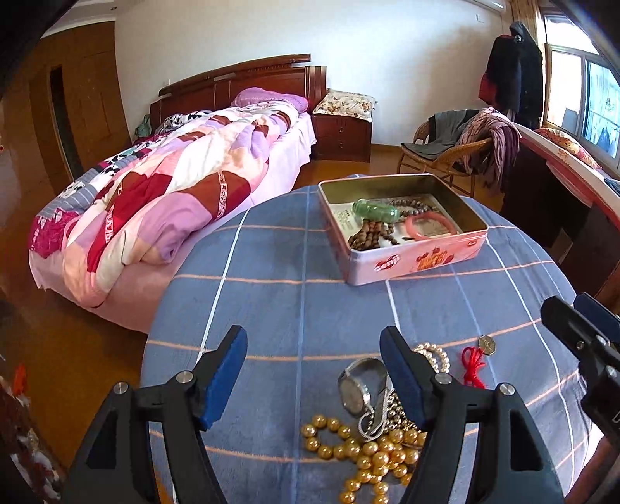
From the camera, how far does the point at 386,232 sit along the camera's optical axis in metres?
0.28

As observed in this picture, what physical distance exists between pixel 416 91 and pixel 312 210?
7.754 ft

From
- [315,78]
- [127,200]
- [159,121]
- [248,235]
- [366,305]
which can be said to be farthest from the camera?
[159,121]

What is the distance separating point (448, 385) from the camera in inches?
2.56

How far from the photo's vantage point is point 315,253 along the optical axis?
28.9 cm

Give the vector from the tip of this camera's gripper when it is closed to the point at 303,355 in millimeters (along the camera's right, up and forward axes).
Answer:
(-8, -42, 67)

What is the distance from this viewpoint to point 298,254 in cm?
28.7

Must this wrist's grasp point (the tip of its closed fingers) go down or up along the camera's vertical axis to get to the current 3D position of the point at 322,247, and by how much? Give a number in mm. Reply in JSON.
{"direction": "up", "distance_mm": 59}

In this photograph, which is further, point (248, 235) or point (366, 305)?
point (248, 235)

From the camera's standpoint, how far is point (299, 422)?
0.15 meters

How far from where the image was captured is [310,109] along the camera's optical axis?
5.942ft

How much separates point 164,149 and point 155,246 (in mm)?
636

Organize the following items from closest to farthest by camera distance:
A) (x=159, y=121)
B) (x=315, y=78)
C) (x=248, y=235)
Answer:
(x=248, y=235) < (x=315, y=78) < (x=159, y=121)

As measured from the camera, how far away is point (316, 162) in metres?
2.05

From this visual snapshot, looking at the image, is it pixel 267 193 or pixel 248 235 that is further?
pixel 267 193

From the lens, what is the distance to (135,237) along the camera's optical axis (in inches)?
18.26

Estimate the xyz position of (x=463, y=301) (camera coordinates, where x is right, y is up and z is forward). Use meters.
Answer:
(0.167, -0.038, 0.225)

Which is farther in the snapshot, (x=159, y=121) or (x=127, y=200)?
(x=159, y=121)

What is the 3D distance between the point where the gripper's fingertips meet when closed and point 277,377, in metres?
0.08

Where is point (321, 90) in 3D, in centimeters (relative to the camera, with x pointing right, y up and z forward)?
(8.3, 158.7, 171.3)

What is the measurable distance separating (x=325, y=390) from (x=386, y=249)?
5.49 inches

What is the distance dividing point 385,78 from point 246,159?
197.1 cm

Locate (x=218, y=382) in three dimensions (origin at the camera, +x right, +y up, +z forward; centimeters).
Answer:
(-3.4, -4.2, 7.4)

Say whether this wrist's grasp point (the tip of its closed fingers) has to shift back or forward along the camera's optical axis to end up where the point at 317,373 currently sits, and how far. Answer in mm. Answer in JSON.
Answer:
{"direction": "forward", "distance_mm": 54}

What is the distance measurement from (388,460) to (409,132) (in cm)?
263.6

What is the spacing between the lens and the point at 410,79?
63.99 inches

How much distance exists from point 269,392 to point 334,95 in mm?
2273
